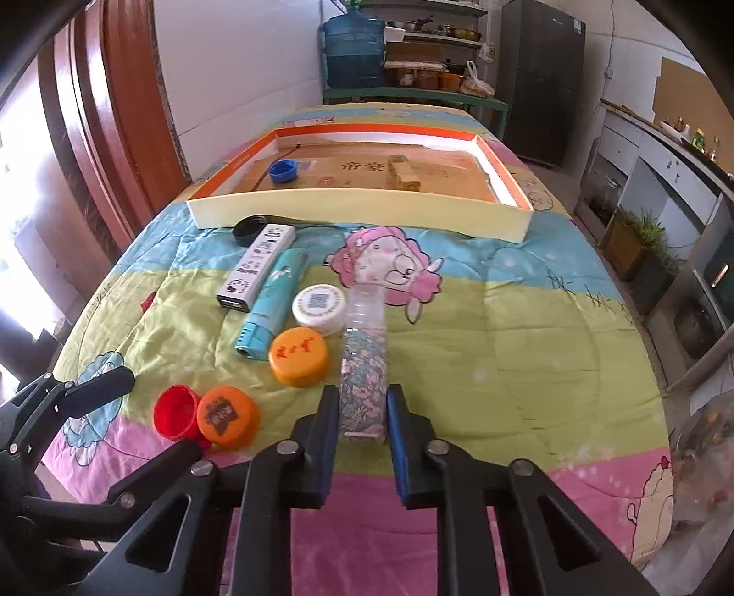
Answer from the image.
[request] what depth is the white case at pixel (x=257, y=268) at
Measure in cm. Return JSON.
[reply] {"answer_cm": 17.3}
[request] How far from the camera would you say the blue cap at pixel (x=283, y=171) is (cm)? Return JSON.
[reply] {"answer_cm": 26.9}
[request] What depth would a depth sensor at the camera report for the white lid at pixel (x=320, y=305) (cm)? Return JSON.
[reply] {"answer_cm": 14.8}
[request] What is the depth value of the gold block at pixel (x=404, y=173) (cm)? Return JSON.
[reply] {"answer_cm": 23.3}
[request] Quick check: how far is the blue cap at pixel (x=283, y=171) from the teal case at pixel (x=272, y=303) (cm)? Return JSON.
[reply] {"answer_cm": 19.7}
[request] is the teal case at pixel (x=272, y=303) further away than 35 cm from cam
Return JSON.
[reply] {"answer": false}
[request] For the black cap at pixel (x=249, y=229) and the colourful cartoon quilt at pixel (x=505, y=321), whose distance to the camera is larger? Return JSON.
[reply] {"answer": "black cap"}
